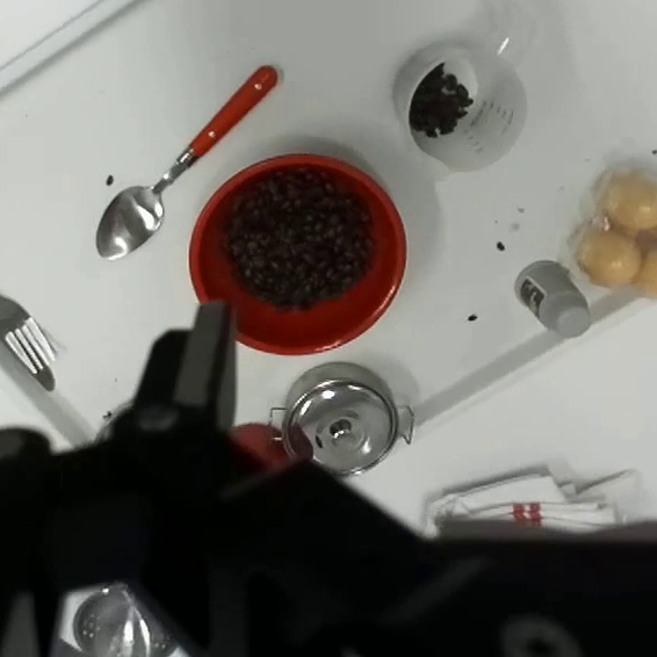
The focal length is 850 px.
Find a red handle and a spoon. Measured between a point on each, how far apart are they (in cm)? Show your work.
Red handle: pixel (260, 84), depth ≈ 64.0 cm
Spoon: pixel (131, 219), depth ≈ 67.9 cm
Difference in the image plane ≈ 14.6 cm
Depth difference = 67.9 - 64.0 = 3.9 cm
Straight-line distance = sqrt(difference in the image plane^2 + depth difference^2) = sqrt(14.6^2 + 3.9^2) = 15.1 cm
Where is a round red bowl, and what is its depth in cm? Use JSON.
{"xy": [286, 333], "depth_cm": 69.9}
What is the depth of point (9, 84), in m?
0.619
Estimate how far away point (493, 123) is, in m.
0.680
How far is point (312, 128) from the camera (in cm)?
66.8
